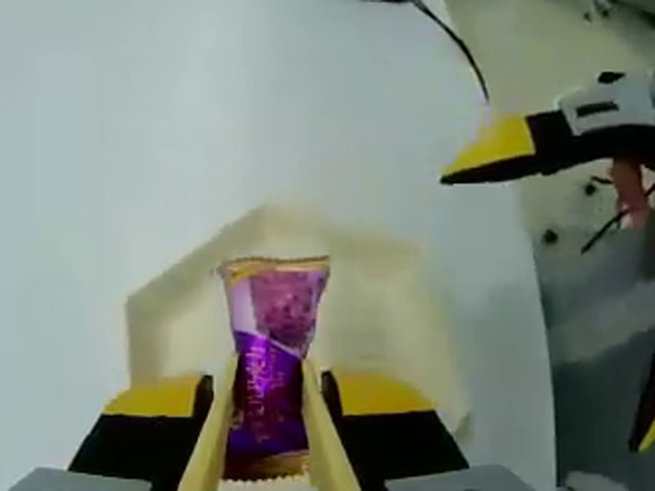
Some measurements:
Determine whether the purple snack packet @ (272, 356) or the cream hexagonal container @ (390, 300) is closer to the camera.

The purple snack packet, by the look of it.

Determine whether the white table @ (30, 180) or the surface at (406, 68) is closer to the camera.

The white table @ (30, 180), by the look of it.

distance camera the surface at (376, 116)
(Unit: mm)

It's roughly 386 millimeters from the lens.

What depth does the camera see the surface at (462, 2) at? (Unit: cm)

Maybe 193.2 centimeters.

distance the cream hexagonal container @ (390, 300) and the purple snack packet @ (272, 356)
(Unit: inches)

Approximately 6.7 inches.

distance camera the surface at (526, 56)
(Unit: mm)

The camera is 1764 millimeters from the surface at (526, 56).

